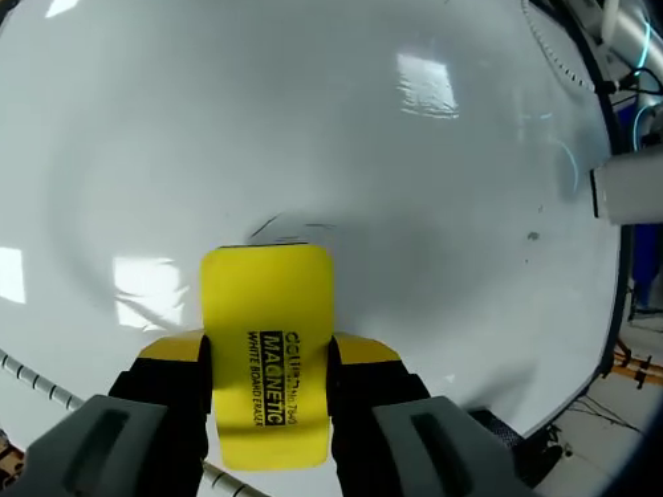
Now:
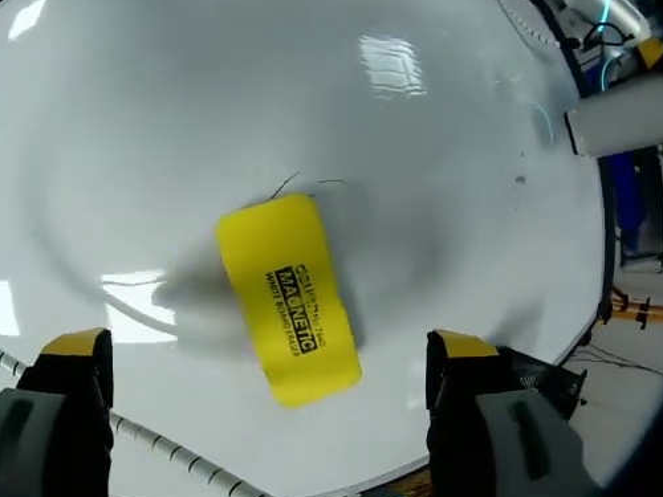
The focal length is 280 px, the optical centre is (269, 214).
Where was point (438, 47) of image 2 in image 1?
[472, 78]
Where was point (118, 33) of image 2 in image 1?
[143, 38]
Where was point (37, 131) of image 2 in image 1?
[58, 130]
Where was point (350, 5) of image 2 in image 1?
[383, 26]
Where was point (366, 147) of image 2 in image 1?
[379, 184]
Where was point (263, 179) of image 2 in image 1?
[268, 207]
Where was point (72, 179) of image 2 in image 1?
[87, 182]
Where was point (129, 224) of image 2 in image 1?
[135, 234]
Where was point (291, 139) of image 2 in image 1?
[301, 169]
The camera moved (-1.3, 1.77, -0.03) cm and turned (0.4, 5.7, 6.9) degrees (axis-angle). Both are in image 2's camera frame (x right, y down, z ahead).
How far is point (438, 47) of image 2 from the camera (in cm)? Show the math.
In image 1: (472, 78)
Lens distortion: too large to triangulate
Depth by eye: about 17.4 cm
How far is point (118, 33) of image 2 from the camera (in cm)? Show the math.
In image 1: (143, 38)
Lens distortion: too large to triangulate
Depth by eye: about 15.5 cm
